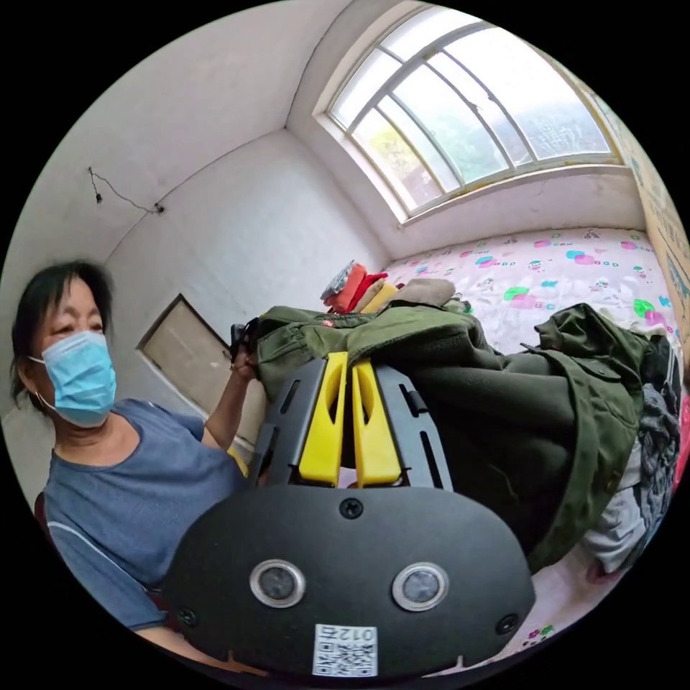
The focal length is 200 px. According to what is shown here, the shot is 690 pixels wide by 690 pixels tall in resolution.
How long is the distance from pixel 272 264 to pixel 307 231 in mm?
748

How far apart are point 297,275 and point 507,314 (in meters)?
2.66

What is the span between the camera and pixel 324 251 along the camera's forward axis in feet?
9.48

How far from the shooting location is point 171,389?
7.686 ft

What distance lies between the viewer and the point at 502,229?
1.51 m

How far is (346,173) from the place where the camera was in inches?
95.69

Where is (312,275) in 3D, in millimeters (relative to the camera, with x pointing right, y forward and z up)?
(-520, 2891, 1132)

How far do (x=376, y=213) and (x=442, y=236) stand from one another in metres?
1.15

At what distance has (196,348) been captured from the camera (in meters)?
2.48

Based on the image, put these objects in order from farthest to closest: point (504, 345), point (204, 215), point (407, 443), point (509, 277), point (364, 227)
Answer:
point (364, 227) → point (204, 215) → point (509, 277) → point (504, 345) → point (407, 443)

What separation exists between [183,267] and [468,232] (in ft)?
12.15

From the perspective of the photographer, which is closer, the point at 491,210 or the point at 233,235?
the point at 491,210

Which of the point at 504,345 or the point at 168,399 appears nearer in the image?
the point at 504,345

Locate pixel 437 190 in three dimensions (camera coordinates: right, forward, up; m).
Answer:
(1.161, 1.933, 2.041)

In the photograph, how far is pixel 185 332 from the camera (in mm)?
2359

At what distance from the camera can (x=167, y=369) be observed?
2.32 metres

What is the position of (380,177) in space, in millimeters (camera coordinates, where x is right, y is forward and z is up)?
(503, 2301, 2569)

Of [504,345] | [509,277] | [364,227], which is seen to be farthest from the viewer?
[364,227]

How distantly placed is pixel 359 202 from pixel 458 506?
145.17 inches

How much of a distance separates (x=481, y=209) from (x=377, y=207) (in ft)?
5.28

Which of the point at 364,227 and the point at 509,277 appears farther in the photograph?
the point at 364,227

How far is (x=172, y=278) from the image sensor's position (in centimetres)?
205.4

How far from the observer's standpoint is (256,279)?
2575 mm
